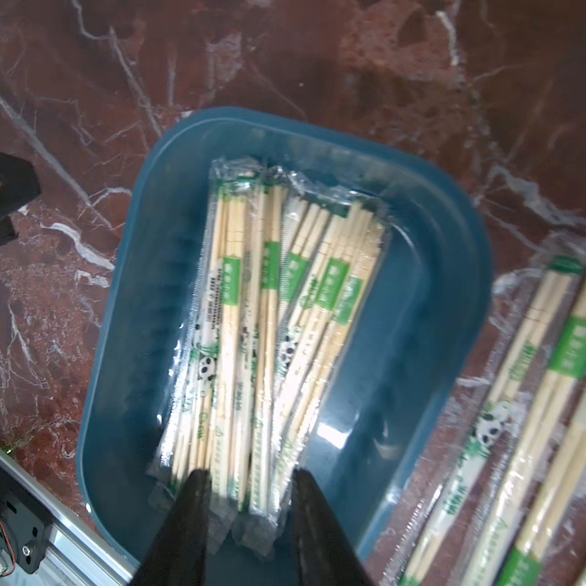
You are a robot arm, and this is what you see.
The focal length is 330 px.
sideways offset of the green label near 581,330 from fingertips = 15.9cm to the right
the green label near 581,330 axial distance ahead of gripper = 7.2cm
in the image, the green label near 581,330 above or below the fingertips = above
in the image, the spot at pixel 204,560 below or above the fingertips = below
